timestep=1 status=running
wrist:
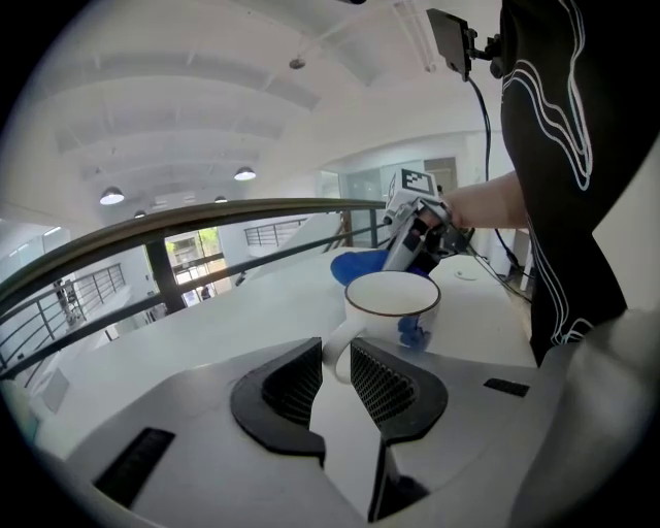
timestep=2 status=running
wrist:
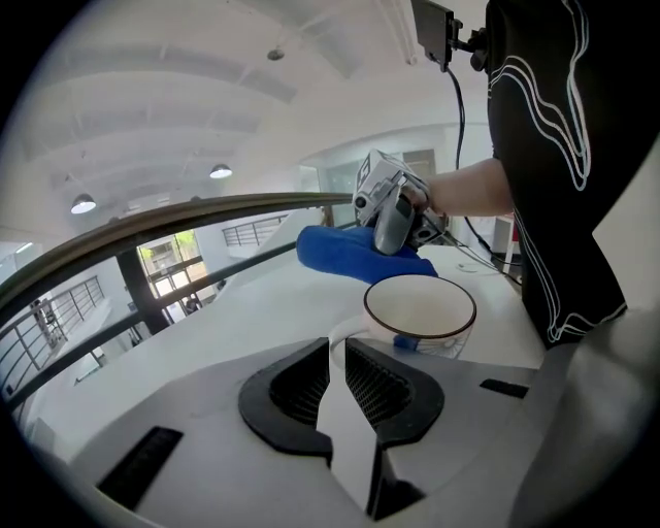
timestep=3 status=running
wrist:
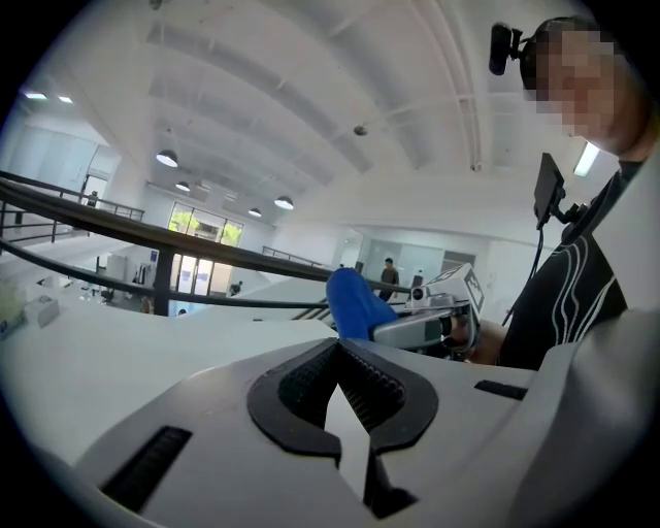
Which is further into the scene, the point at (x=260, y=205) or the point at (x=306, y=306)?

the point at (x=260, y=205)

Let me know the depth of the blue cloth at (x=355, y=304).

0.14 m

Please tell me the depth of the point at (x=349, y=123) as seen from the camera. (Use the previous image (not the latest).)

2.47 m

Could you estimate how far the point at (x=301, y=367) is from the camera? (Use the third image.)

0.07 m

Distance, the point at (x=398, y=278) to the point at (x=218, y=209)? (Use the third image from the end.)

0.55 m

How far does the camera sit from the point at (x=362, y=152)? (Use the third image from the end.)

2.91 m

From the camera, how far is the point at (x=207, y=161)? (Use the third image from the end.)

3.41 m

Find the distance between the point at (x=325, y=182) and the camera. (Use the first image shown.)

4.47 m

